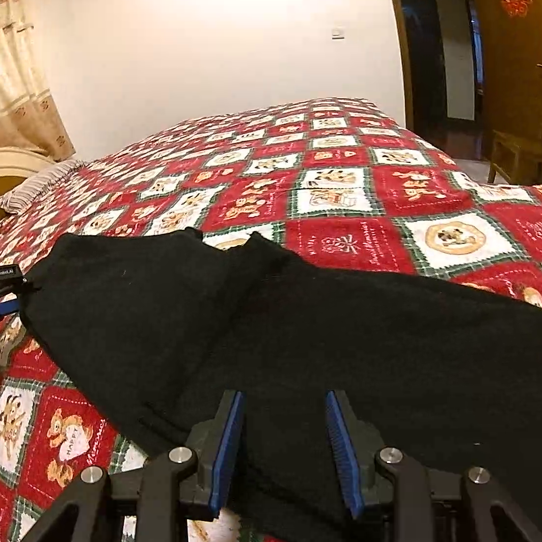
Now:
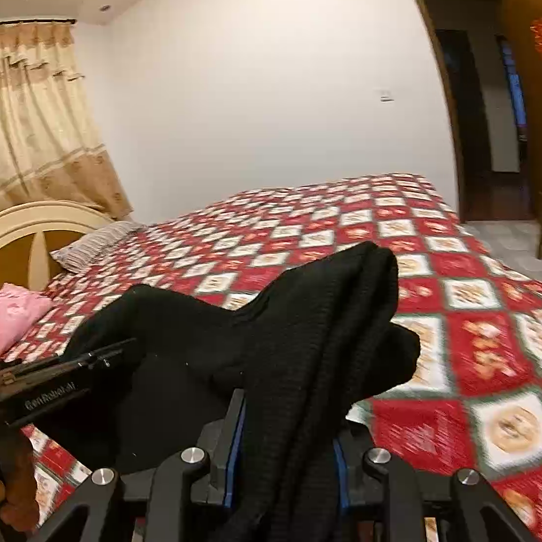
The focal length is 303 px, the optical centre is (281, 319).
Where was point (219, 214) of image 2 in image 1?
[158, 139]
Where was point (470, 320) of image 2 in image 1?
[397, 170]
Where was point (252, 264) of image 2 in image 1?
[182, 159]
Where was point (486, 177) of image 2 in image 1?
[440, 122]
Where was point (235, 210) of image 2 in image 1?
[175, 134]
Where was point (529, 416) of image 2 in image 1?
[472, 228]
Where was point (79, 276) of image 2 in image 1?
[20, 213]
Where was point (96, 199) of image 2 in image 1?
[40, 143]
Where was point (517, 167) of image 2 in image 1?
[473, 116]
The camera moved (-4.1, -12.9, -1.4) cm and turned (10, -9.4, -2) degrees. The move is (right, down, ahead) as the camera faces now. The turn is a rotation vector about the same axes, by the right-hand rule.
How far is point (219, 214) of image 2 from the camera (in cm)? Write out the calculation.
Same point in image 1: (158, 139)
Lens distortion: too large to triangulate
Depth: about 130.2 cm
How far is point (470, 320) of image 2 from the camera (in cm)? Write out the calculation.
Same point in image 1: (397, 170)
Lens distortion: too large to triangulate
Depth: about 34.9 cm
